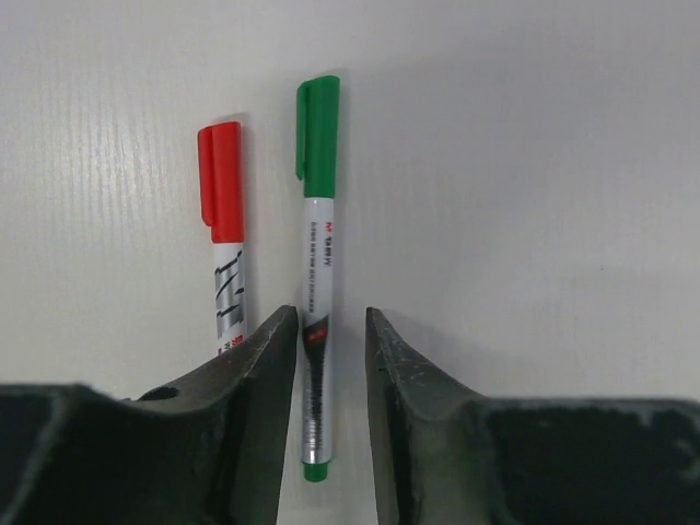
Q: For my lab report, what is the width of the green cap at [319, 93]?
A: 13 mm
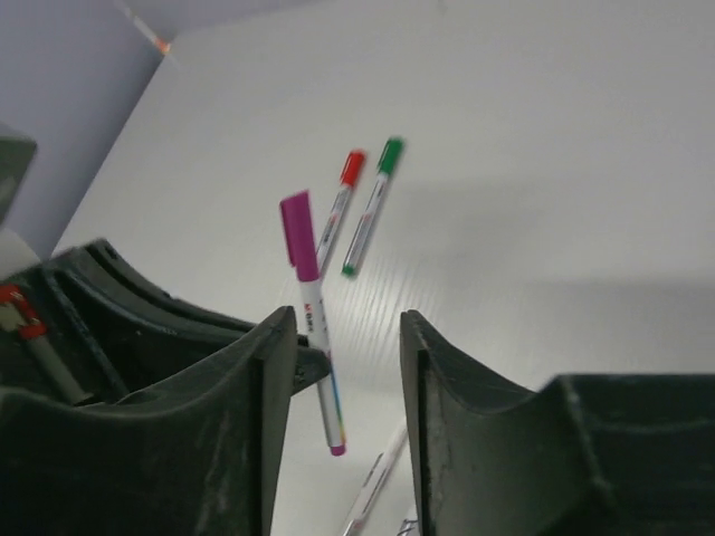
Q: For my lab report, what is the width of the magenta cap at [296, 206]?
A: 12 mm
